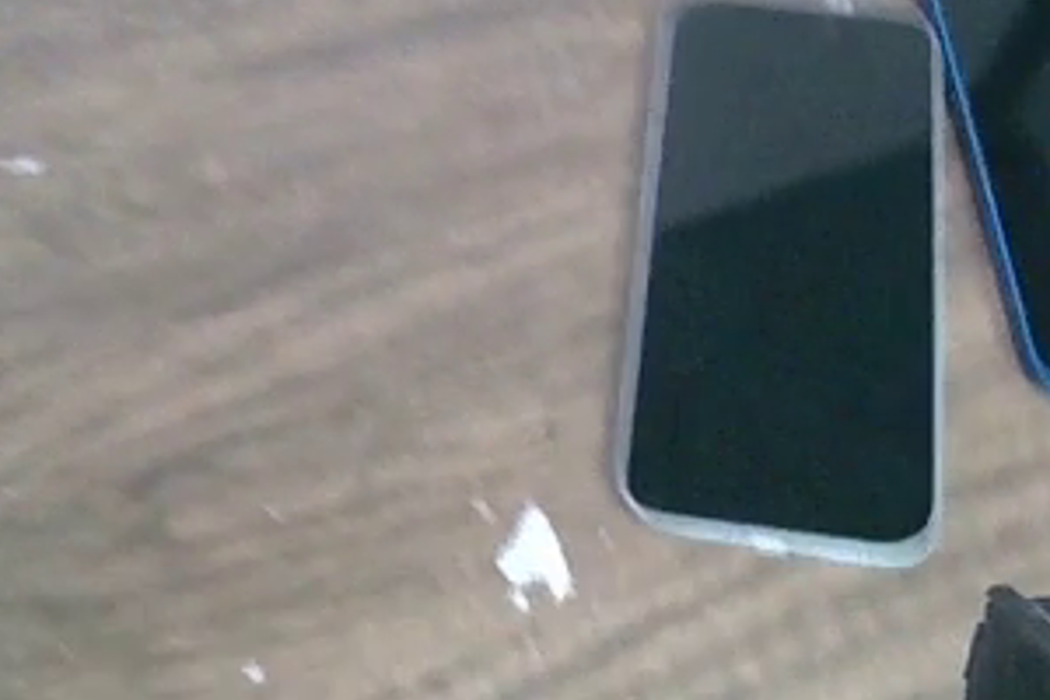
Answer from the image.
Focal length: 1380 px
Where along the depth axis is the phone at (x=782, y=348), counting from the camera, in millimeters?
In this image, the depth of the phone at (x=782, y=348) is roughly 322 millimeters.

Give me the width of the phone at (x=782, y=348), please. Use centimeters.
Edge to edge, the phone at (x=782, y=348) spans 7.4 centimeters.

